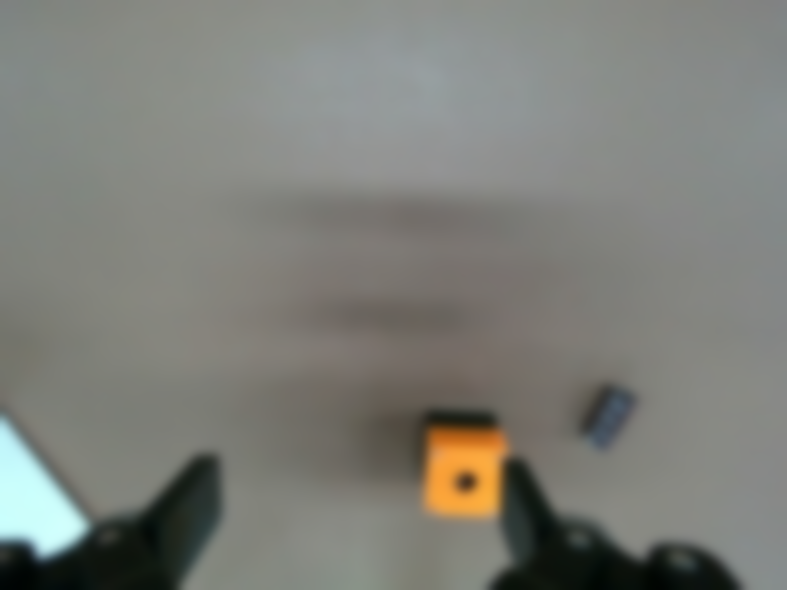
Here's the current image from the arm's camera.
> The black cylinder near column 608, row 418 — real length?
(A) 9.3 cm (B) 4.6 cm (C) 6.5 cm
C
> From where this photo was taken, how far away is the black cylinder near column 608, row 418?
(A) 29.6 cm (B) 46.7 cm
B
